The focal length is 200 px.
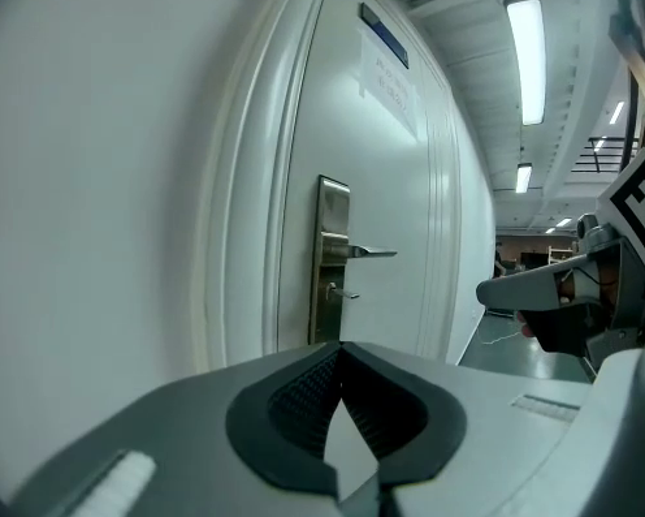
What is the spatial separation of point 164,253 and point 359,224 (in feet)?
1.068

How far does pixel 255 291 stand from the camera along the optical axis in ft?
0.823

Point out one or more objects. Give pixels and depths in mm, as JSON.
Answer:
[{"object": "lock plate", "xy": [330, 261], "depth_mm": 331}]

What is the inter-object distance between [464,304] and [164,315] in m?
1.600

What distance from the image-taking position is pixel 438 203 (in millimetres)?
689

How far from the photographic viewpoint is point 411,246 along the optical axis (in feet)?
1.797

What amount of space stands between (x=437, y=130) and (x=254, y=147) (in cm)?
85.5

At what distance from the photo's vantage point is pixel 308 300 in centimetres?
32.2

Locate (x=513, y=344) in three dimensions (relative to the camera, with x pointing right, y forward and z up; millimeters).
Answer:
(2203, 1610, -1053)

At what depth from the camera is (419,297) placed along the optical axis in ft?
2.010

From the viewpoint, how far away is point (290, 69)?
241 mm

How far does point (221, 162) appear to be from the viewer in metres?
0.204

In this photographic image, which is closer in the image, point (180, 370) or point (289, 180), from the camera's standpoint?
point (180, 370)

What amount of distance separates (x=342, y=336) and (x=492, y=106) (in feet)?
7.906

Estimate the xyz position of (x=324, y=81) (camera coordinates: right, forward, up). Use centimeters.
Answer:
(-0.3, 29.5, 33.6)

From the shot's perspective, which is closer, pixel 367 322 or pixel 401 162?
pixel 367 322

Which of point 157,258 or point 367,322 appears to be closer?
point 157,258

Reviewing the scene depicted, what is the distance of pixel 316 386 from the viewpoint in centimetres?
8.4
